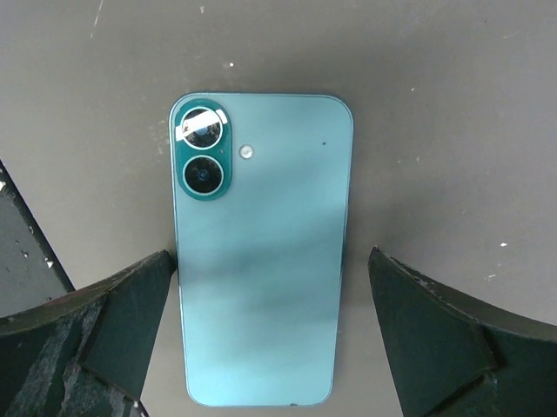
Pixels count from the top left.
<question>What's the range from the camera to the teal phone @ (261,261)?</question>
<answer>The teal phone @ (261,261) sits about 15.0 centimetres away.</answer>
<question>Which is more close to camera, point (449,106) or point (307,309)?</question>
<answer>Looks like point (449,106).</answer>
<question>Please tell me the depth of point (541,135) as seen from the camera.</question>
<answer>Somewhere near 14.0 centimetres.</answer>
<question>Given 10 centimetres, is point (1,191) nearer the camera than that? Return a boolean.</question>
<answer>false</answer>
